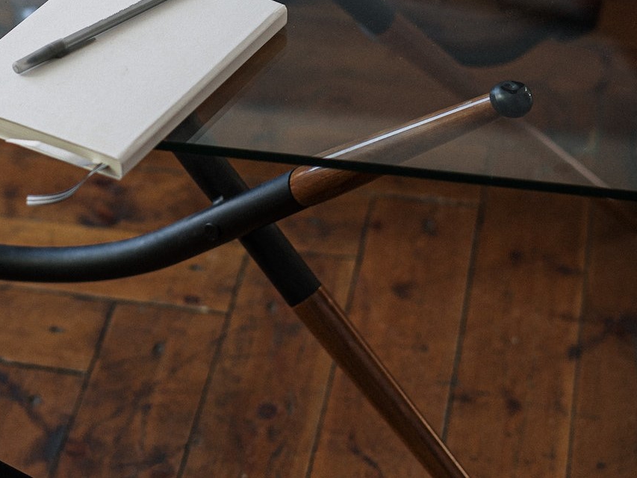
The real width of the white ribbon bookmark at <66, 192> is roughly 0.5 centimetres.
In reality, the wooden dowel rod at <406, 143> is 2.2 centimetres wide.
Measured from the camera, the wooden dowel rod at <406, 143> is 116.7 centimetres away.
